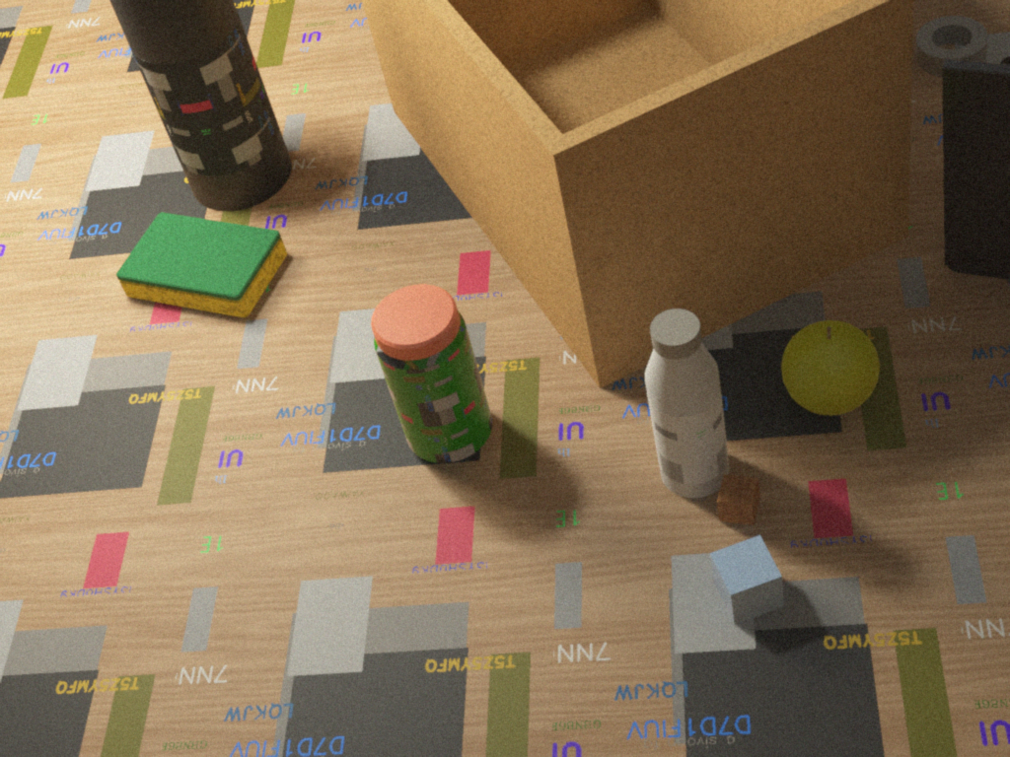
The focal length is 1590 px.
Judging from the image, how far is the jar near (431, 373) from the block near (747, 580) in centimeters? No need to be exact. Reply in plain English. Straight line: 24 centimetres.
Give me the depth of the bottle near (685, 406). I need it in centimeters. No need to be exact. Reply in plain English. About 98 centimetres from the camera.
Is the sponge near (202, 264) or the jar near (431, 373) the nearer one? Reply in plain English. It's the jar.
